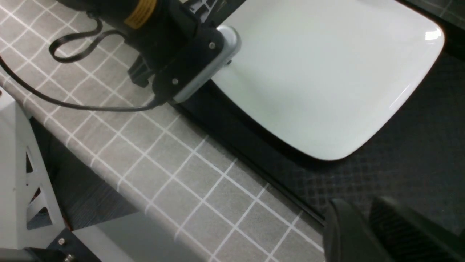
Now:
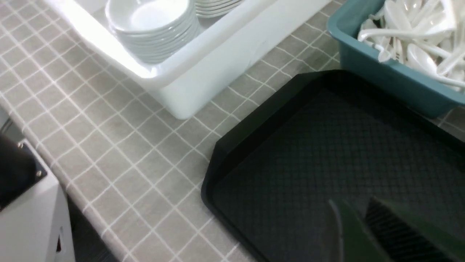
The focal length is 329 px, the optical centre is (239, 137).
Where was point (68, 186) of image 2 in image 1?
[25, 101]
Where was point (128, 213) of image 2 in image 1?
[90, 120]
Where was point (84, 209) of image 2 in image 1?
[45, 122]
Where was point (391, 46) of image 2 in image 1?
out of view
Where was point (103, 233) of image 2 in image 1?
[67, 142]
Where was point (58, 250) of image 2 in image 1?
[29, 171]
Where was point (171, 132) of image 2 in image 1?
hidden
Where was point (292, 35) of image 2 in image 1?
out of view
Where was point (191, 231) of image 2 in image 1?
[157, 130]
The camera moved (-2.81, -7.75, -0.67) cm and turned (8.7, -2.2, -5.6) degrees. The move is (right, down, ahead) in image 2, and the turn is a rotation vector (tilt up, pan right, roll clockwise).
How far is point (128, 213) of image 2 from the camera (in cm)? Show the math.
Match in image 1: (90, 120)
Lens distortion: small
Without the rotation = (90, 120) rotated by (-8.7, 2.2, 5.6) degrees = (105, 156)
Shift in y = 156 − 213 = -57 px
Pixels from centre = 156 − 137 = 19 px
Depth = (focal length × move down − pixels from centre × move ahead) / shift = (329 × (-7.75) − 19 × (-0.67)) / (-57) = (-2549.75 − (-12.73)) / (-57) = -2537.02 / (-57) = 44.5 cm
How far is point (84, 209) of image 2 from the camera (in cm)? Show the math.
Match in image 1: (45, 122)
Lens distortion: small
Without the rotation = (45, 122) rotated by (-8.7, 2.2, 5.6) degrees = (62, 154)
Shift in y = 154 − 209 = -55 px
Pixels from centre = 154 − 137 = 17 px
Depth = (focal length × move down − pixels from centre × move ahead) / shift = (329 × (-7.75) − 17 × (-0.67)) / (-55) = (-2549.75 − (-11.39)) / (-55) = -2538.36 / (-55) = 46.2 cm
